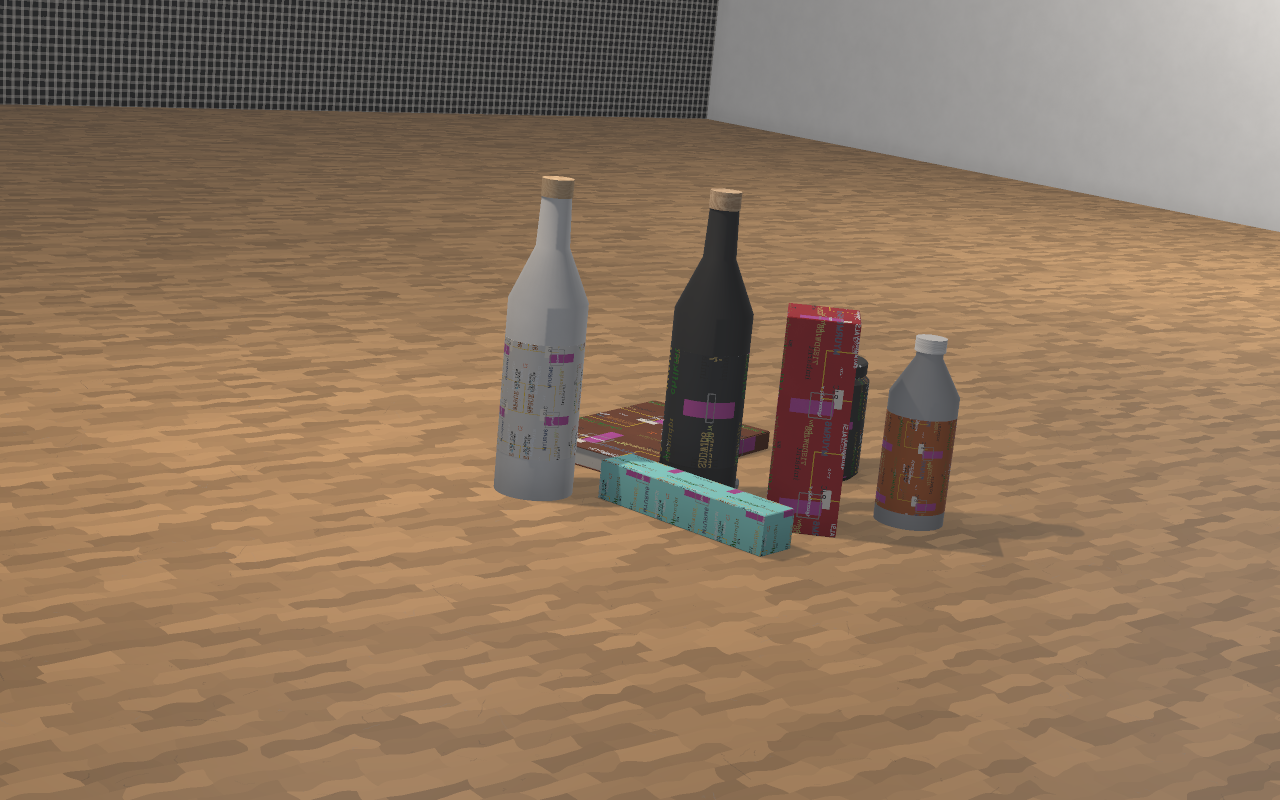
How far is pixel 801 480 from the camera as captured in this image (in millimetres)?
1710

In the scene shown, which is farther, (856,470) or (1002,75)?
(1002,75)

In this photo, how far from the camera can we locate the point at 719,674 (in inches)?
53.86

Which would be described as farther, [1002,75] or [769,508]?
[1002,75]

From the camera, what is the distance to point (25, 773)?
1.113 metres

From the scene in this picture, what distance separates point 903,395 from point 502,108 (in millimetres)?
3844

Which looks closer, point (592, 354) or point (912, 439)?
point (912, 439)

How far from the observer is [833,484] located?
1.708 meters

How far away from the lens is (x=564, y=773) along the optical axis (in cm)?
118.2

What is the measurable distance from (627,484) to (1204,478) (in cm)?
71.4

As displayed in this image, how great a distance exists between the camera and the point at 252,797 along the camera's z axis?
1.110 metres

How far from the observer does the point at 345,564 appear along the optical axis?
5.006 feet

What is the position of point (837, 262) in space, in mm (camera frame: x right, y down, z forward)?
(354, -247, 3317)

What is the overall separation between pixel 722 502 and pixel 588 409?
46.7 cm

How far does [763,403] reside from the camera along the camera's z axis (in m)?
2.214

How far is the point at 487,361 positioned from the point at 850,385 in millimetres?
720

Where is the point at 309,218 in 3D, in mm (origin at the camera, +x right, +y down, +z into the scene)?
(-580, -319, 3249)

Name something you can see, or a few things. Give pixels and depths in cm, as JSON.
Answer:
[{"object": "box", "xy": [697, 504], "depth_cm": 168.8}]
